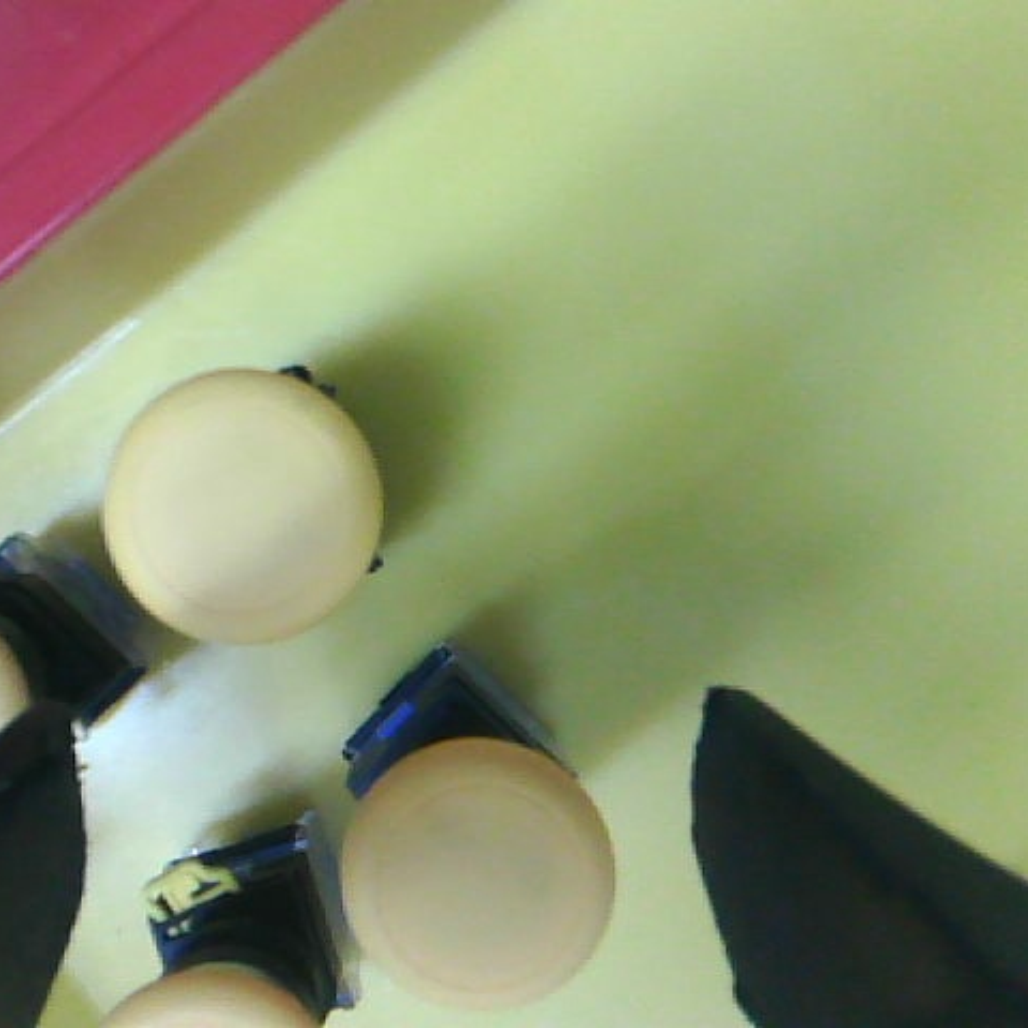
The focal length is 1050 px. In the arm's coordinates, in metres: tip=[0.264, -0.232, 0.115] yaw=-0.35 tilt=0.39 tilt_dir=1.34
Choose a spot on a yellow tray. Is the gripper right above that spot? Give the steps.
Yellow tray: pixel (682, 298)
Where the gripper would land: (428, 666)
Error right in the picture ≈ 0.052 m
Error up in the picture ≈ 0.072 m
Picture right, in the arm's axes = (cos(yaw), sin(yaw)) = (cos(-0.35), sin(-0.35)) = (0.939, -0.343)
Picture up, in the arm's axes = (-sin(yaw), cos(yaw)) = (0.343, 0.939)
Move = error right × picture right + error up × picture up = 0.052 × (0.939, -0.343) + 0.072 × (0.343, 0.939) = (0.074, 0.050) m
Target = tip + move = (0.264, -0.232) + (0.074, 0.050) = (0.338, -0.182) m
Distance to move = √(0.074² + 0.050²) = 0.089 m
Lined up (within 0.02 m)? 0.089 ≥ 0.02, so no
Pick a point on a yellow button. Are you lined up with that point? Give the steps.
Yellow button: pixel (478, 851)
Where the gripper would land: (428, 666)
Error right in the picture ≈ 0.007 m
Error up in the picture ≈ -0.018 m
Picture right, in the arm's axes = (cos(yaw), sin(yaw)) = (cos(-0.35), sin(-0.35)) = (0.939, -0.343)
Picture up, in the arm's axes = (-sin(yaw), cos(yaw)) = (0.343, 0.939)
Move = error right × picture right + error up × picture up = 0.007 × (0.939, -0.343) + (-0.018) × (0.343, 0.939) = (0.000, -0.019) m
Target = tip + move = (0.264, -0.232) + (0.000, -0.019) = (0.264, -0.251) m
Distance to move = √(0.000² + (-0.019)²) = 0.019 m
Lined up (within 0.02 m)? 0.019 < 0.02, so yes
